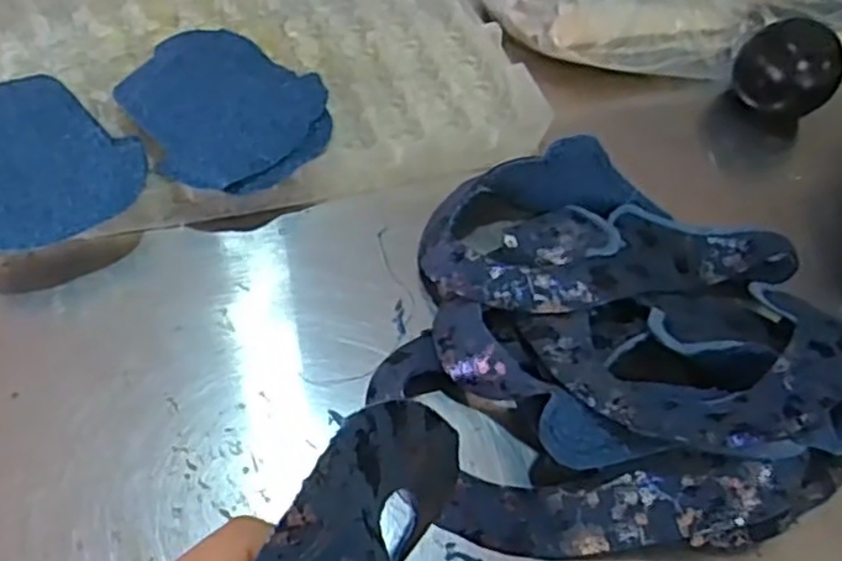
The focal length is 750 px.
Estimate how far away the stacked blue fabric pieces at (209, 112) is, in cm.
57.1
